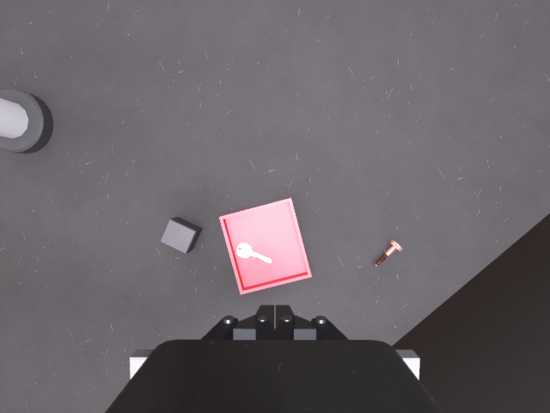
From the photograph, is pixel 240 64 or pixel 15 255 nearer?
pixel 240 64

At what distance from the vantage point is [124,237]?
1.359 feet

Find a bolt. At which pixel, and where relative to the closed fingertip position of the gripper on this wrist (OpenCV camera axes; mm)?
[388,252], offset (163, 7, 248)

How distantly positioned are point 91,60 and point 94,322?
0.393 m

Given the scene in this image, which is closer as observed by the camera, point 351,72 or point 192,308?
point 351,72

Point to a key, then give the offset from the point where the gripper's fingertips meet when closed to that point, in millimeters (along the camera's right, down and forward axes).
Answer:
[249,252], offset (-37, 9, 261)

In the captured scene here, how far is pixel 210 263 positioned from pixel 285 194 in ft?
0.502

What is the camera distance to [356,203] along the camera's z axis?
1.317 feet

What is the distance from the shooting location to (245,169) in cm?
40.3

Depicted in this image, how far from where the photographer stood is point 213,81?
1.299ft

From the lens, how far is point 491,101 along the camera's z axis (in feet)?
1.270

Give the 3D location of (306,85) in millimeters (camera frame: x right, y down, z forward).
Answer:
(45, -173, 393)

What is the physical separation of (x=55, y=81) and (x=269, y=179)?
1.136 ft

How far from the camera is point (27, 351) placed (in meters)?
0.430

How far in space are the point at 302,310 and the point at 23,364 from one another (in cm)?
44.7

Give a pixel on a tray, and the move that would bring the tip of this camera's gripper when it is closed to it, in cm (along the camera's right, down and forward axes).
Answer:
(269, 241), offset (-0.8, -0.7, 26.2)

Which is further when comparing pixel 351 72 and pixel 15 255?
pixel 15 255

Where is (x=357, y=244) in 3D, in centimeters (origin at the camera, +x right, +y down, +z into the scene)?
(12.3, 5.7, 40.5)

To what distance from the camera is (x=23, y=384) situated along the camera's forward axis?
434mm

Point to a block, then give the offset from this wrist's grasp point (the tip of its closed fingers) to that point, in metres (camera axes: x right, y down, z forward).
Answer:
[180,235], offset (-0.130, -0.019, 0.236)

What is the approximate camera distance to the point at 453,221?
15.71 inches
